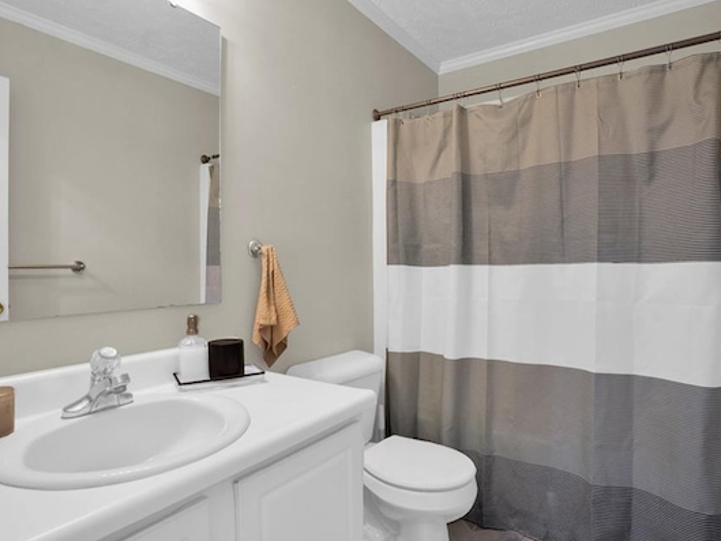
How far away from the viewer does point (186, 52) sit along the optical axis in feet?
4.47

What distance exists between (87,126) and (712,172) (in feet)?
6.15

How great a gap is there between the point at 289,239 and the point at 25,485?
1167mm

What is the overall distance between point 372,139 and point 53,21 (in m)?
1.38

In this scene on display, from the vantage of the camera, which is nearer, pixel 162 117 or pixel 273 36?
pixel 162 117

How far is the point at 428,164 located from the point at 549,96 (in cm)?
54

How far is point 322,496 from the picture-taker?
1019mm

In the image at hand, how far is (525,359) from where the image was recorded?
1.84 meters

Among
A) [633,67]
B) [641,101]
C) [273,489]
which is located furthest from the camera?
[633,67]

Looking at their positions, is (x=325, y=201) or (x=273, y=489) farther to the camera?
(x=325, y=201)

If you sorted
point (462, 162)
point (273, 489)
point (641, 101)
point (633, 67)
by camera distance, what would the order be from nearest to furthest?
point (273, 489)
point (641, 101)
point (462, 162)
point (633, 67)

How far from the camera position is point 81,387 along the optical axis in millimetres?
1085

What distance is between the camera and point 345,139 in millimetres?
2025

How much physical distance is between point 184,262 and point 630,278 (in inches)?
60.5

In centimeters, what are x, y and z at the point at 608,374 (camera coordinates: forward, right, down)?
(168, 91, 38)

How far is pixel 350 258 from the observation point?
6.75ft

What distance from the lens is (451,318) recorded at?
1.96 m

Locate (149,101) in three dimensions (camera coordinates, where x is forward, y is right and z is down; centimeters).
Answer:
(127, -60, -48)

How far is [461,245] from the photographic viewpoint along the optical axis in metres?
1.94

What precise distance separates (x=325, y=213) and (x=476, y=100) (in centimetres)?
134

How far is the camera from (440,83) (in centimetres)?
285

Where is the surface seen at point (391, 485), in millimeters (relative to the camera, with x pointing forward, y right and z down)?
(1527, 104, 726)

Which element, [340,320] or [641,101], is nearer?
[641,101]
